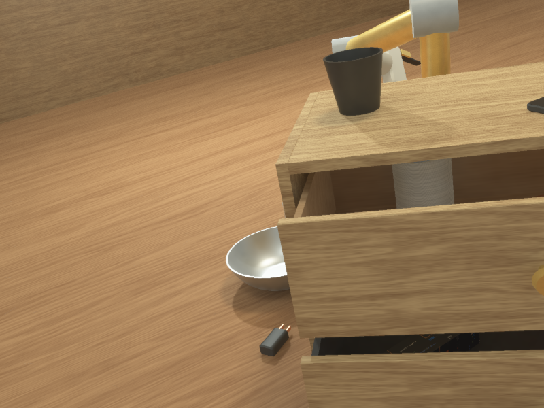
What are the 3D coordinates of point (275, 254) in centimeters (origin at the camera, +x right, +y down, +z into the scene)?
(0.6, 9.7, 116.5)

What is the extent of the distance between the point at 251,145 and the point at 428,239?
1.327m

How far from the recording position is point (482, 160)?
852mm

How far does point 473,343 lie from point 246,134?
4.241ft

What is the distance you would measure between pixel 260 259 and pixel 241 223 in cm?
21.9

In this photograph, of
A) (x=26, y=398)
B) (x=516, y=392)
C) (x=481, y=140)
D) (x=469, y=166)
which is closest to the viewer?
(x=516, y=392)

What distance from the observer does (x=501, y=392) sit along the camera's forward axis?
2.002 feet

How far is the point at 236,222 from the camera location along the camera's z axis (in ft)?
4.495

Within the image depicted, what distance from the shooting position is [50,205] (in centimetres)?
171.0

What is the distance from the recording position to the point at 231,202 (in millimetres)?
1484

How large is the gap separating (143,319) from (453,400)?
1.992ft

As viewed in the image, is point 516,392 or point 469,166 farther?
point 469,166

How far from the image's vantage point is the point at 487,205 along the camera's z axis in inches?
21.70

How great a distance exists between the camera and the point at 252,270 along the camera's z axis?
3.710 ft

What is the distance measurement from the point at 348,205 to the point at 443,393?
0.359m

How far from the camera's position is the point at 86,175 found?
1904 millimetres

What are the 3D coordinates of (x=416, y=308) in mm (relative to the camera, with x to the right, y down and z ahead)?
(145, 105, 608)

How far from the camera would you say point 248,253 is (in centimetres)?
115.1

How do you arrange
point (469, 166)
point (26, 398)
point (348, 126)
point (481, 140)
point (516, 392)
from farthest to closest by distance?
1. point (26, 398)
2. point (469, 166)
3. point (348, 126)
4. point (481, 140)
5. point (516, 392)

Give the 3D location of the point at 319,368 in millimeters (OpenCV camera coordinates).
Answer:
(50, 174, 641)

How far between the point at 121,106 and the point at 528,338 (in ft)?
7.478

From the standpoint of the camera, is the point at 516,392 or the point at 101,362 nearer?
the point at 516,392
